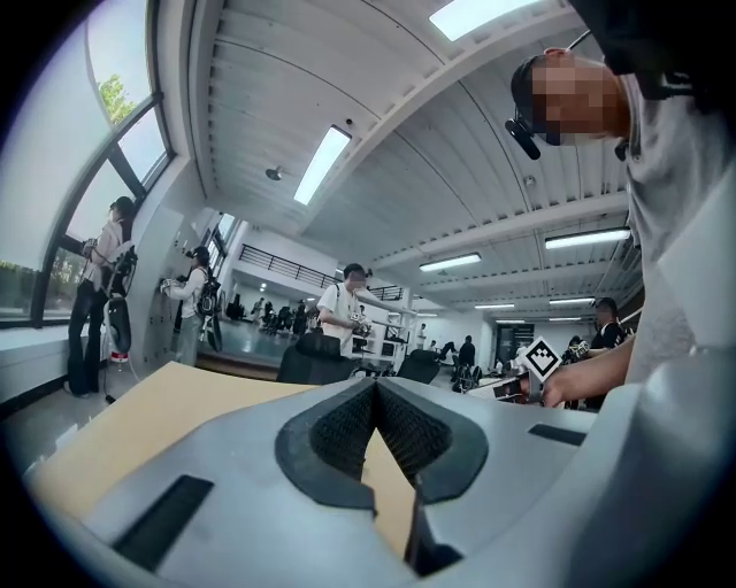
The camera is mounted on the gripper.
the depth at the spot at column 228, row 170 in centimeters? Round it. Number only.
183
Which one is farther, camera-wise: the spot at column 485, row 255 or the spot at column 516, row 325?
spot at column 516, row 325
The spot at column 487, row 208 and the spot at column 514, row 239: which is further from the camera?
spot at column 514, row 239
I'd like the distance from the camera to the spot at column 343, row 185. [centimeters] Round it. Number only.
210
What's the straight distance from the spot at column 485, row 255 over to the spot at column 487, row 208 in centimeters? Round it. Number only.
126
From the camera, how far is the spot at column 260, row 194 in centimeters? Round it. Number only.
238
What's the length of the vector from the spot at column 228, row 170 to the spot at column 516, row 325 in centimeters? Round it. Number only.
760
